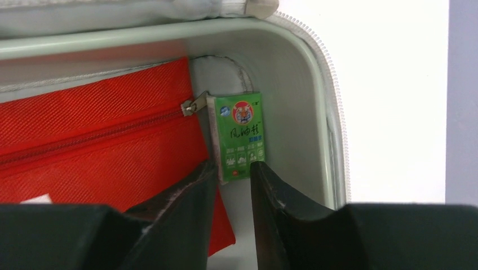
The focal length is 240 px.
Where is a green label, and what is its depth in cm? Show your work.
Position in the image: (238, 109)
Edge pixels: (236, 95), (243, 178)
Span in pixels = √((243 − 236)² + (178 − 95)²) = 83 px
Real span ≈ 5.6 cm
Depth = focal length × real span / span in pixels = 240 × 5.6 / 83 = 16.2 cm
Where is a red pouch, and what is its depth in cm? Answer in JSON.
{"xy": [102, 143], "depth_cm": 12.5}
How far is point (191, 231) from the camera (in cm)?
7.1
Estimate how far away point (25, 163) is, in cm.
11.3
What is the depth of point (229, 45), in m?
0.13
